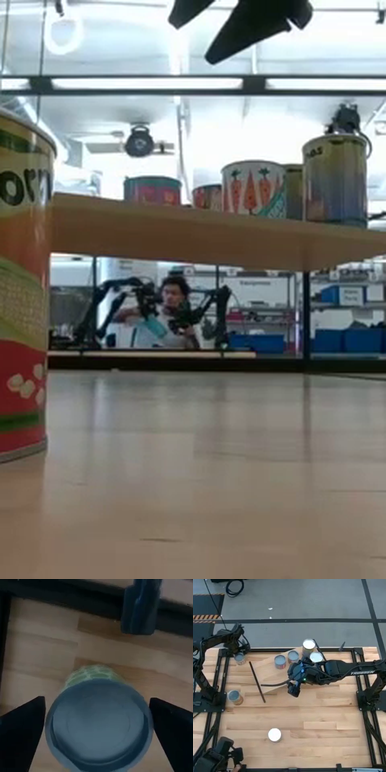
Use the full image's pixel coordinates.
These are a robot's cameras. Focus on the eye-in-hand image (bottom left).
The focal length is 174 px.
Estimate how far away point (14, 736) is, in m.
0.068
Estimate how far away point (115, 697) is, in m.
0.099
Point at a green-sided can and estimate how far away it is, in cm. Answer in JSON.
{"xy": [98, 723], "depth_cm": 10.4}
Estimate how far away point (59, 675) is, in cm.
14.8
